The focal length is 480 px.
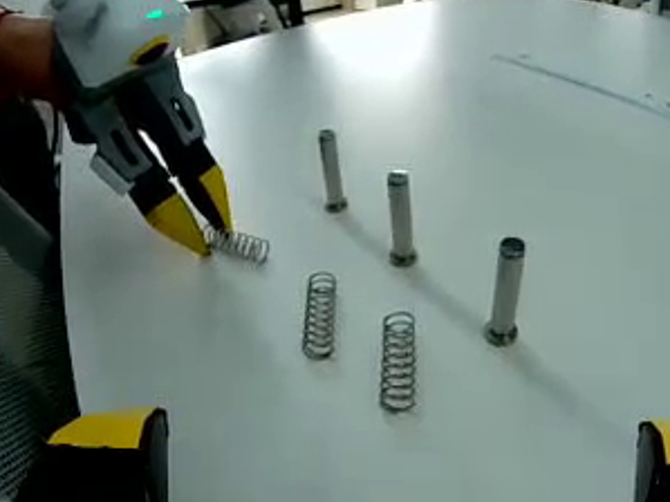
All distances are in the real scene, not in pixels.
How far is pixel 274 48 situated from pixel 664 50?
26.47 inches

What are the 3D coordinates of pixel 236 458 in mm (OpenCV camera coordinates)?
(-46, 94, 198)

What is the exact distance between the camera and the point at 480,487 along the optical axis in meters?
0.171

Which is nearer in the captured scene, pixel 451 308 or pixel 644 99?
pixel 451 308

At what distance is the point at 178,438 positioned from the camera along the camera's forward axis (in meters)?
0.208

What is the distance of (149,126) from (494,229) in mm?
241

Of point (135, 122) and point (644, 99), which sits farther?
point (644, 99)

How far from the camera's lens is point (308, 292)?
0.269 m

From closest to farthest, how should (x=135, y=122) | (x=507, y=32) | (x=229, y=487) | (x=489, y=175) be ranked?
(x=229, y=487) < (x=135, y=122) < (x=489, y=175) < (x=507, y=32)

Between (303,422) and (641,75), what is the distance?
0.601 meters

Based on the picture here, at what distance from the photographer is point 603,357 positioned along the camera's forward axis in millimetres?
207

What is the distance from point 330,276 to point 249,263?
0.058m

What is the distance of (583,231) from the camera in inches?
11.18

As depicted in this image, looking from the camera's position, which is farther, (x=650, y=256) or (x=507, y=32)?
(x=507, y=32)

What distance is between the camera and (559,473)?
16.7 cm

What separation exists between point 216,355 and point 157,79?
0.181 meters

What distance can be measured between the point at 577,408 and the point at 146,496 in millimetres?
185

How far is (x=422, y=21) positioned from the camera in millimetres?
808

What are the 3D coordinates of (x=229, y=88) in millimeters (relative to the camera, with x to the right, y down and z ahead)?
(-146, -214, 604)

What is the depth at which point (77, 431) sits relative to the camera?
90 mm

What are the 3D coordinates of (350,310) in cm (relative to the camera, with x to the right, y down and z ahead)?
(0.8, 3.3, 26.2)

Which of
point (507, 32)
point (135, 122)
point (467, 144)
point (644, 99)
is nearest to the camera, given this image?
point (135, 122)

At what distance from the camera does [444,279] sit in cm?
27.1
